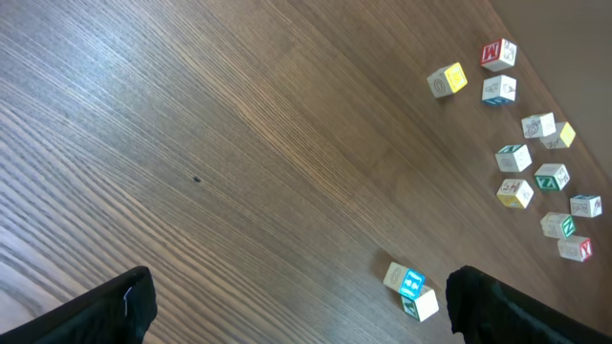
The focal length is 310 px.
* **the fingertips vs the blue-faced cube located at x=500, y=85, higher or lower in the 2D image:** lower
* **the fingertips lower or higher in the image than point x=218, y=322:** higher
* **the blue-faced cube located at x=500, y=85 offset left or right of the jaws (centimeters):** right 26
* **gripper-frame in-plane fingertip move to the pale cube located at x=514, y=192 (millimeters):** right 291 and down 142
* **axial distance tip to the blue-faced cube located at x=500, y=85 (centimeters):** 36
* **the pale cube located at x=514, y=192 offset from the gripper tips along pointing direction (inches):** 12
